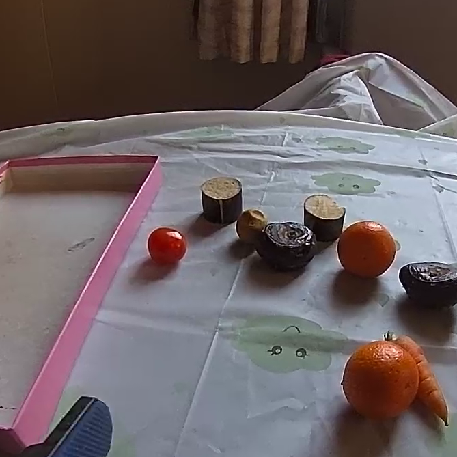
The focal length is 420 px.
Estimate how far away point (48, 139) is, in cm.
46.4
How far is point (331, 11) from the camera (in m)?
1.040
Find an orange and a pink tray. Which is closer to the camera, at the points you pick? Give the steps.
Orange: pixel (382, 371), depth ~ 19.3 cm
Pink tray: pixel (6, 285), depth ~ 27.0 cm
Comparison: 19.3 < 27.0
Closer: orange
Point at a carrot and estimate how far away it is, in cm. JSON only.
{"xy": [431, 396], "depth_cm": 20.7}
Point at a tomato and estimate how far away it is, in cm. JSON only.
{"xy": [165, 242], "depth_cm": 29.4}
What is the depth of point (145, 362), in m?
0.232
